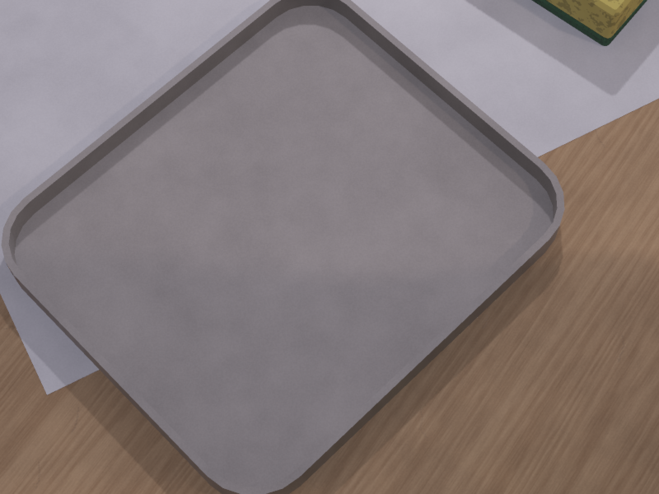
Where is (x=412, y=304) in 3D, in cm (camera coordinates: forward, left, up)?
(60.3, -3.7, -2.6)

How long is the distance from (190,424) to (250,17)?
0.662ft

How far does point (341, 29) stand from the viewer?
66.4 centimetres

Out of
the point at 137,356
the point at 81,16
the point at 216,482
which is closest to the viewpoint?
the point at 216,482

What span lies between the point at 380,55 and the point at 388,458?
0.200 metres

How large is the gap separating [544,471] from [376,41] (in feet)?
0.733

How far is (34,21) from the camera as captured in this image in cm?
67.1

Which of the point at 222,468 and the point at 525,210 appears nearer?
the point at 222,468

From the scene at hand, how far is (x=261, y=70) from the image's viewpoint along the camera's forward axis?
0.655 metres

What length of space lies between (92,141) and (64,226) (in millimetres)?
47

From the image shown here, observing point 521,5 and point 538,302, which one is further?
point 521,5

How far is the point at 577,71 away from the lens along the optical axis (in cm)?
65.6

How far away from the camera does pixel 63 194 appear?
2.058 ft

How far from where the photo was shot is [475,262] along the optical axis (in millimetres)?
611

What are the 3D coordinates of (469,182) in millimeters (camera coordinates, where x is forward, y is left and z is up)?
(628, -65, 30)

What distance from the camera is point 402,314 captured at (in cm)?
60.1

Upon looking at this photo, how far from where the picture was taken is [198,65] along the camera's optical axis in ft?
2.107
